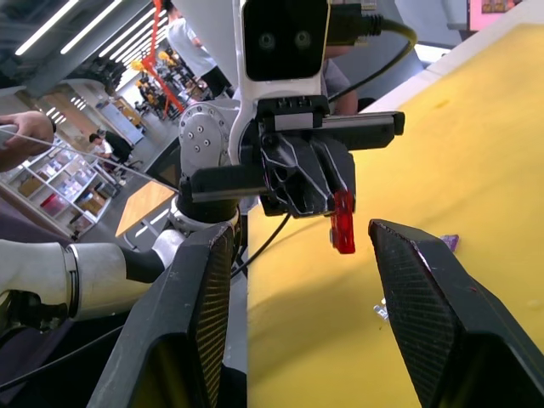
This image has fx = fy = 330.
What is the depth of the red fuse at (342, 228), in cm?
10.1
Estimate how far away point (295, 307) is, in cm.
36.3
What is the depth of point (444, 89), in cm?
52.4
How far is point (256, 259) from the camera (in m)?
0.474
